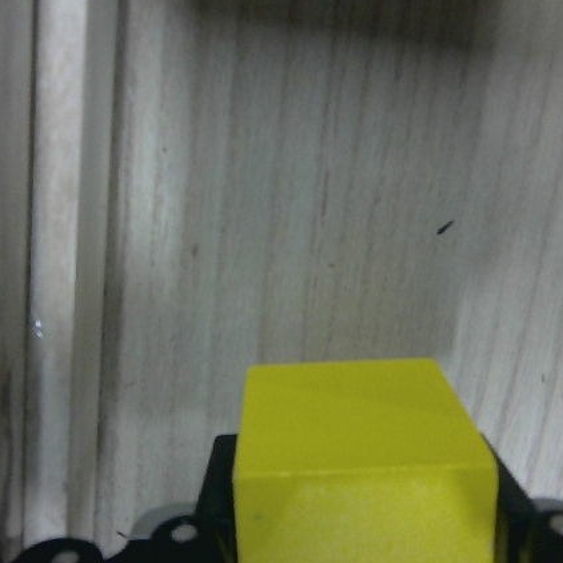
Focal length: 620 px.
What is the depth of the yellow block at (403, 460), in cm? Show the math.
True span ≈ 5.0 cm
Opposite edges: (236, 460), (494, 460)
Span in the image = 494 − 236 = 258 px
Depth = focal length × true span / span in the image = 620 × 5.0 / 258 = 12.0 cm
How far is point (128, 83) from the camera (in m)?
0.15
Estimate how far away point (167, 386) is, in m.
0.17
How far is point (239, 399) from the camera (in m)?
0.17
